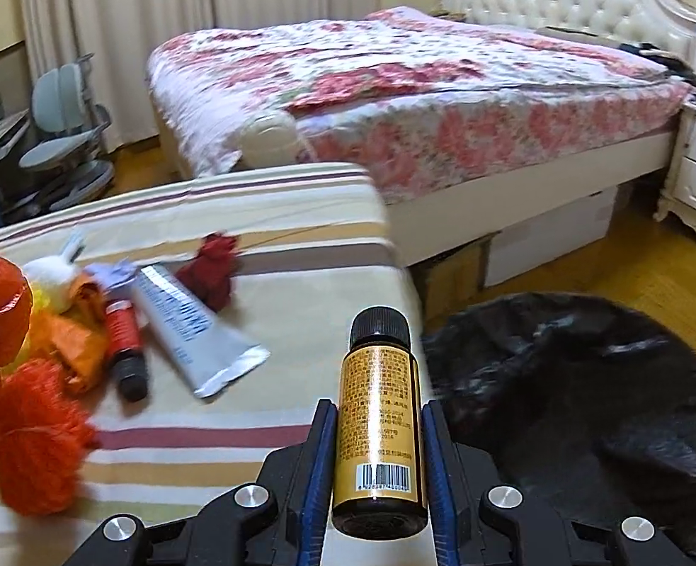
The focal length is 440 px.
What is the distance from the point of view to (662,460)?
10.64 inches

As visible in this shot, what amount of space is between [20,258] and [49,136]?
2441 millimetres

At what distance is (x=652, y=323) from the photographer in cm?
32.2

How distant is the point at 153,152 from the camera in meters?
2.573

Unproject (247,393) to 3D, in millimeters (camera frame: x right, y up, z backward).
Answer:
(-52, -56, -215)

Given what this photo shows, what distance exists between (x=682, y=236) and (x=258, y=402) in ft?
6.240

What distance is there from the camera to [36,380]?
167mm

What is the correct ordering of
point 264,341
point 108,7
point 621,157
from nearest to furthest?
point 264,341, point 621,157, point 108,7

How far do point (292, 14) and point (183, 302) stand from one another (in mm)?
3076

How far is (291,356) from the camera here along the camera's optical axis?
235mm

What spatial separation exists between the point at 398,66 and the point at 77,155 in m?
2.032

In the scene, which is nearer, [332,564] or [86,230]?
[332,564]

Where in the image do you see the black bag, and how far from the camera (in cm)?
(613,409), 33.6 cm

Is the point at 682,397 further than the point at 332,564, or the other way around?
the point at 682,397

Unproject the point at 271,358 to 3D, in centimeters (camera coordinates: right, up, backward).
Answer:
(-4.2, -4.1, -23.3)

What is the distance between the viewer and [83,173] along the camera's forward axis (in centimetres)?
219.4

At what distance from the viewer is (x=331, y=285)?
28.2cm

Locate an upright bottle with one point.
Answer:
[377,416]

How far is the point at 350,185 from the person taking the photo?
0.405 metres
